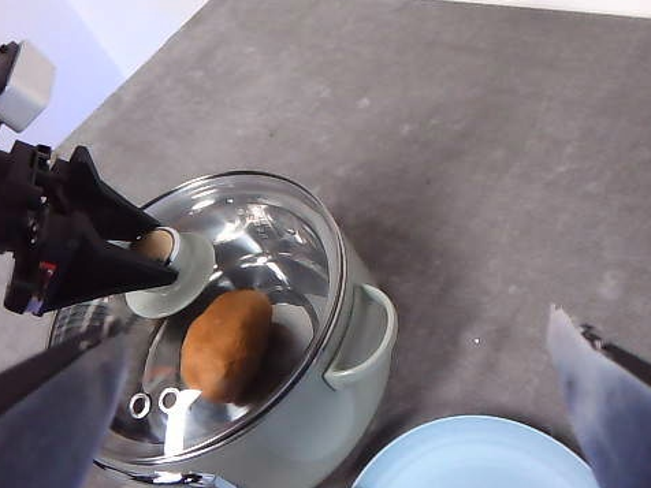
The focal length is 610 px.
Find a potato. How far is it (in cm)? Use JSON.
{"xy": [226, 341], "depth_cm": 46.9}
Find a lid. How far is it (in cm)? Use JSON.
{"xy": [274, 237], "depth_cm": 53.1}
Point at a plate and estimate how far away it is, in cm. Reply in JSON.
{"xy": [477, 480], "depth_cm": 44.0}
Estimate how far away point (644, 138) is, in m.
0.577
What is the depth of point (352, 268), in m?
0.442
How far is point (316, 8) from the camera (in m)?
0.921
